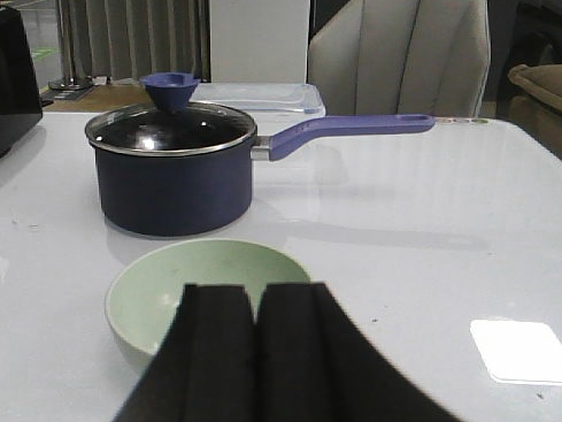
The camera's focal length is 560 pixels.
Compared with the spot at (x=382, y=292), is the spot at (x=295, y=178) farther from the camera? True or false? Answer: true
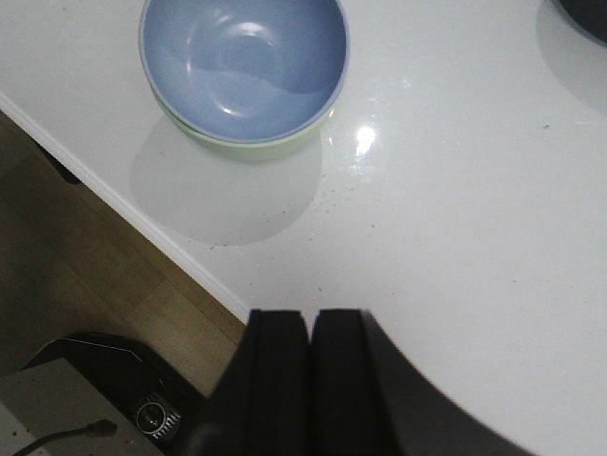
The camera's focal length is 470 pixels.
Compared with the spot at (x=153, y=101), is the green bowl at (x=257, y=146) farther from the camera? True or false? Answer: false
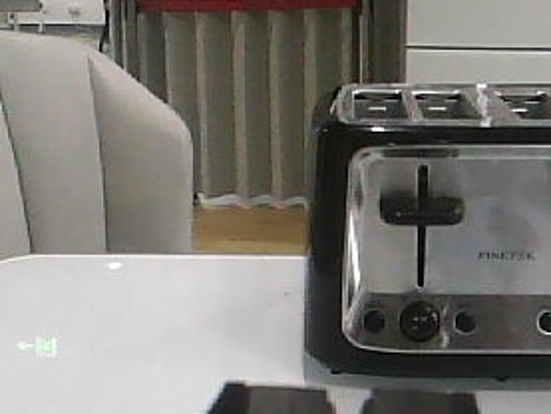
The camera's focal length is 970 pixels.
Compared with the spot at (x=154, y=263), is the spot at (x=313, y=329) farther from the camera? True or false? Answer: false
